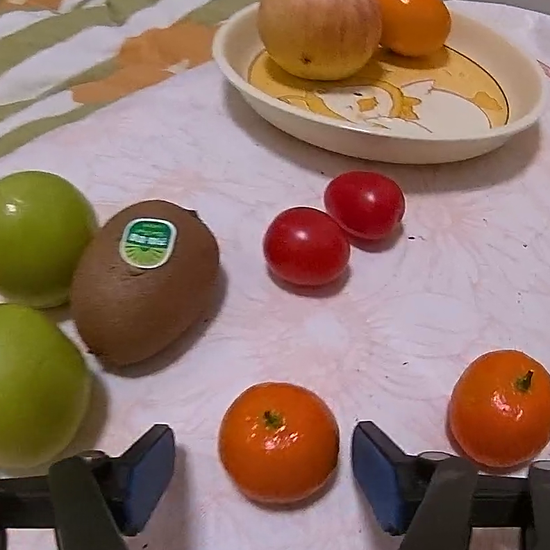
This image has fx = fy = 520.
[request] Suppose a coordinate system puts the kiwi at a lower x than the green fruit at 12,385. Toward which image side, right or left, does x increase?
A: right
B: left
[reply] B
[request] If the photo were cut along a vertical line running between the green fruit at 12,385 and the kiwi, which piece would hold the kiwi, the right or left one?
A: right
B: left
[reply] A
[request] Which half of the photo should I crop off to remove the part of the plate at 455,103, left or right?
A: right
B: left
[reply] A
